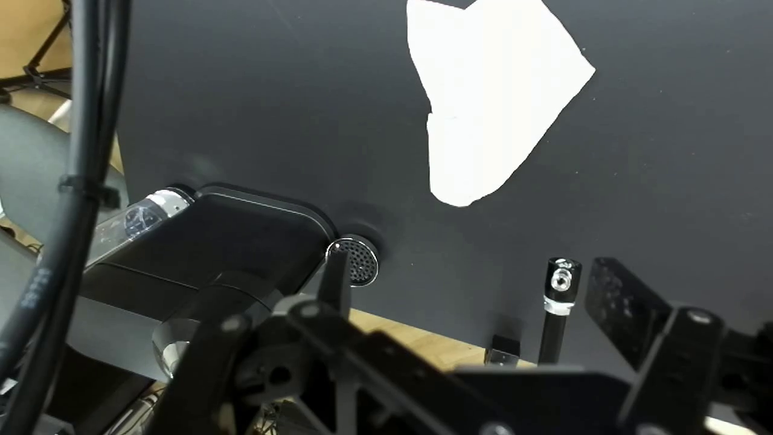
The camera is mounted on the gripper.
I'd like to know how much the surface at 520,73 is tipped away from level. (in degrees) Around 0°
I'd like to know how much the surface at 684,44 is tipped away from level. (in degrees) Around 0°
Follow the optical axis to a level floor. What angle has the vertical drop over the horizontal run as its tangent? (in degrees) Around 59°
